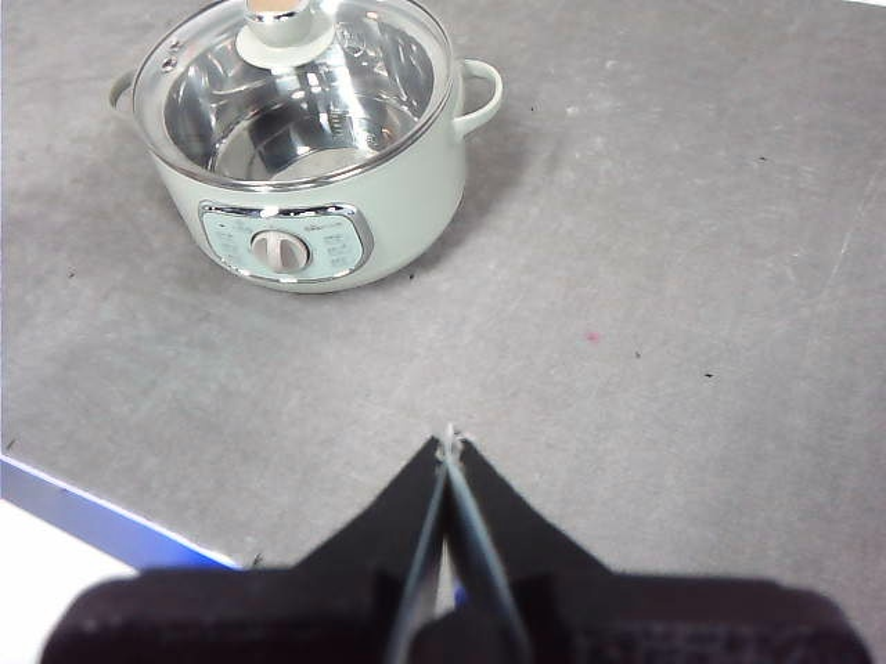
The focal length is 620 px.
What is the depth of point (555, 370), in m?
0.478
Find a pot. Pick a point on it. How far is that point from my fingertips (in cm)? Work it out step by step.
Where the fingertips would meet: pixel (453, 450), depth: about 13.4 cm
Pot: pixel (312, 180), depth: about 40.8 cm
Ahead = object depth - fingertip depth = 40.8 - 13.4 = 27.4 cm
Right of the fingertips: about -9.3 cm
Down from the fingertips: about -12.4 cm
Total distance = sqrt(ahead^2 + right^2 + down^2) = sqrt(27.4^2 + (-9.3)^2 + (-12.4)^2) = 31.5 cm
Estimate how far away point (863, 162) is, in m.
0.570
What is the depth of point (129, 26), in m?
0.736
